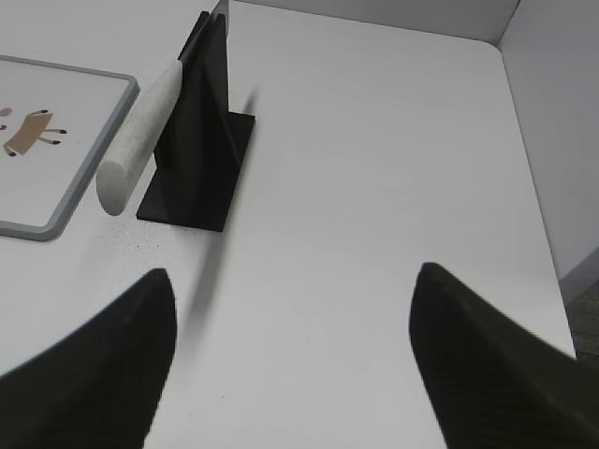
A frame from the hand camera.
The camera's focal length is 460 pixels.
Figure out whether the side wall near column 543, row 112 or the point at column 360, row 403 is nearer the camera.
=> The nearer one is the point at column 360, row 403.
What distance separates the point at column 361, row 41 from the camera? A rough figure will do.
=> 627 mm from the camera.
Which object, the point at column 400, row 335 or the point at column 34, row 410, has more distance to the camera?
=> It's the point at column 400, row 335.
